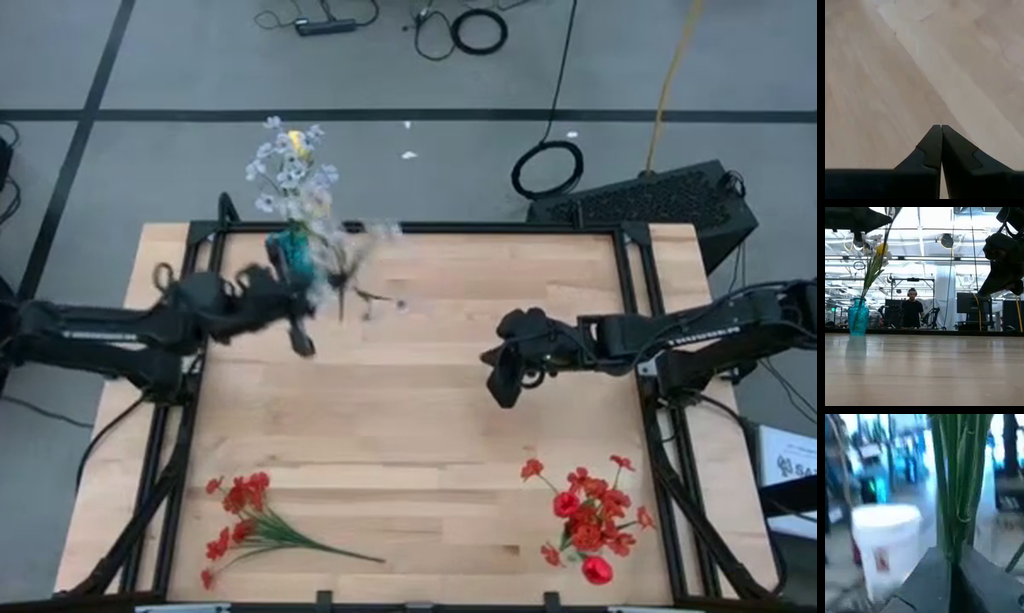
- I need to know: is the spot at column 863, row 561 nearer the camera than the spot at column 842, row 536 is? Return JSON.
- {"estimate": true}
- I need to know: is the spot at column 920, row 517 nearer the camera than the spot at column 1011, row 480 is? Return JSON.
- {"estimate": false}
- I need to know: is the spot at column 886, row 533 nearer the camera than the spot at column 905, row 447 is? Return JSON.
- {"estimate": true}
- distance from the spot at column 1011, row 480 to the spot at column 886, row 533 (m)? Return JSON.
- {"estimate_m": 1.28}
- please estimate depth for the spot at column 887, row 549
Use m. Return JSON.
- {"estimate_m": 2.44}
- Any idea how far the spot at column 920, row 517 is from the spot at column 905, row 447 (m)? Return JSON.
- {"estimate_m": 2.83}
- What's the distance between the spot at column 842, row 536 and the spot at column 863, row 561 (m)? Return JSON.
- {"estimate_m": 1.59}
